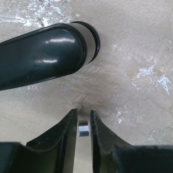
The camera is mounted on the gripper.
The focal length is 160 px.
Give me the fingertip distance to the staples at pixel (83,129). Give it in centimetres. 2.0 cm
